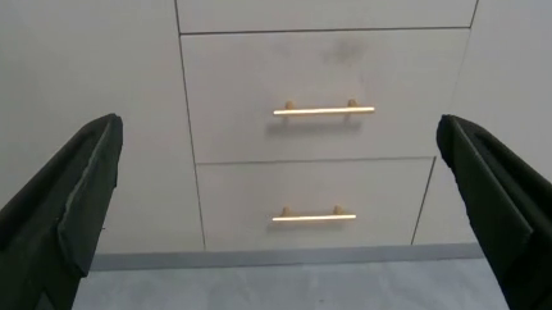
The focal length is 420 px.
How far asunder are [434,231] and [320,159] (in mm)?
321

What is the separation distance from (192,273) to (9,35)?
0.56 meters

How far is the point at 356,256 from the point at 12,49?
0.74 metres

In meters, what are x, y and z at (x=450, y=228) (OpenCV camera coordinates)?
(0.347, 0.147, 0.872)

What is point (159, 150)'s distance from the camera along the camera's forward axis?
673 millimetres

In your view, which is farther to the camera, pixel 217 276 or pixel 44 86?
pixel 217 276

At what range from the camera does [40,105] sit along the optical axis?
609 millimetres

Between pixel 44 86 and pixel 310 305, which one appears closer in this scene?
pixel 44 86

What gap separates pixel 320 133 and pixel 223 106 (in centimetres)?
16.6

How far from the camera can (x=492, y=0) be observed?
1.934 feet

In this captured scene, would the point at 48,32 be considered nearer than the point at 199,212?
Yes

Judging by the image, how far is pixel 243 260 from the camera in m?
0.90

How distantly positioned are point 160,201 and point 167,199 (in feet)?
0.04

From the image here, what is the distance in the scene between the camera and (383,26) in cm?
59.1

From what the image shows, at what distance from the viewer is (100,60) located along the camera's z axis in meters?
0.57

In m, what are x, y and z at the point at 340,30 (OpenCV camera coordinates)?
(0.088, -0.175, 0.587)

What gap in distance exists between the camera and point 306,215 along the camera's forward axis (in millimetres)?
798

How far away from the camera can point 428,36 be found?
0.61 meters

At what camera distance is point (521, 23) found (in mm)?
616

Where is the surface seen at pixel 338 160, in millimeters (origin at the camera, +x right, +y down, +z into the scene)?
(105, 9, 728)

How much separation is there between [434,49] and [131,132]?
1.566 ft
